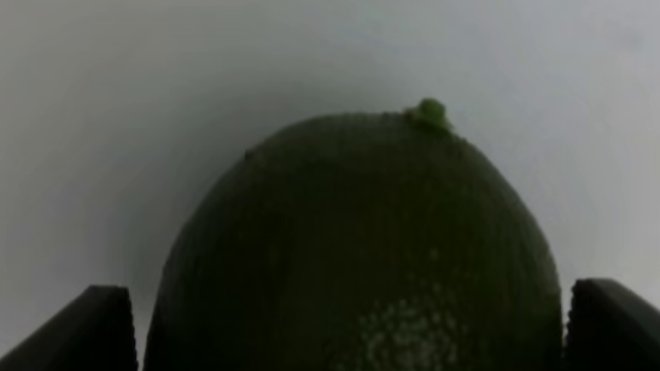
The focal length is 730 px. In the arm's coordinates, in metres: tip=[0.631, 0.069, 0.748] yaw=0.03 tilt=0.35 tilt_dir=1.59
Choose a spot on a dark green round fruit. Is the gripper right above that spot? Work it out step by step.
Dark green round fruit: pixel (352, 270)
Where the gripper would land: (348, 308)
Offset right in the image ≈ -0.001 m
Offset up in the image ≈ 0.014 m
Image right, in the arm's axes = (cos(yaw), sin(yaw)) = (cos(0.03), sin(0.03)) = (1.000, 0.030)
Image up, in the arm's axes = (-sin(yaw), cos(yaw)) = (-0.030, 1.000)
Move = offset right * image right + offset up * image up = -0.001 * (1.000, 0.030) + 0.014 * (-0.030, 1.000) = (-0.001, 0.014) m
Target = tip + move = (0.631, 0.069) + (-0.001, 0.014) = (0.630, 0.083) m
Distance to move = sqrt((-0.001)^2 + 0.014^2) = 0.014 m
Lined up (within 0.02 m)? 0.014 < 0.02, so yes
